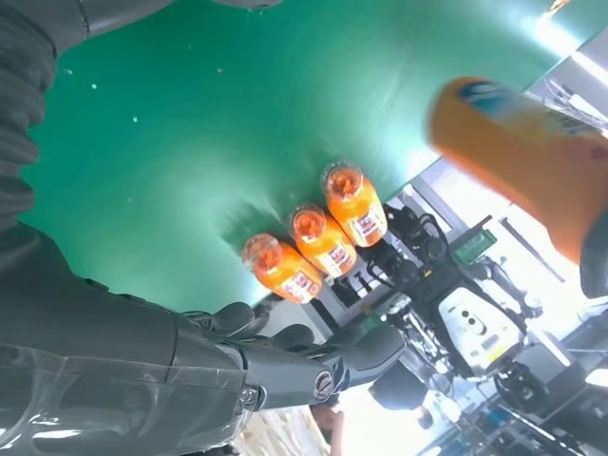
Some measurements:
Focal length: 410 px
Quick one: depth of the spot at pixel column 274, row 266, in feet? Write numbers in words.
two feet
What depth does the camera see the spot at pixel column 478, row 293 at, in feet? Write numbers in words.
four feet
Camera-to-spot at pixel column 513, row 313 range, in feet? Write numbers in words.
four feet
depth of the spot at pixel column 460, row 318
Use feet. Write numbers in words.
four feet
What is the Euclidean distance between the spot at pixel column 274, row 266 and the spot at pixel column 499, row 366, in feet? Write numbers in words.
three feet
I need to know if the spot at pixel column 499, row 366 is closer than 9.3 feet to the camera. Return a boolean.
true
